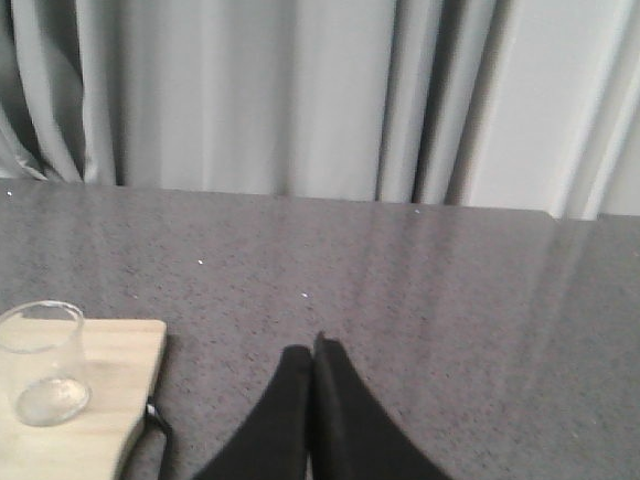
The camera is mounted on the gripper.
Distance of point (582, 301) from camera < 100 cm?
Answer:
Yes.
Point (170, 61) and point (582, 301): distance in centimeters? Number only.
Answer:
53.5
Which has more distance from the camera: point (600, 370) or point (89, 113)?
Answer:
point (89, 113)
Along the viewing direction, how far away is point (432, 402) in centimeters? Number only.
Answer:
40.1
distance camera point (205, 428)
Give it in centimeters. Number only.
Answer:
36.0
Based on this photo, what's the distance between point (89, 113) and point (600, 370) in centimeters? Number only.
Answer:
61.0
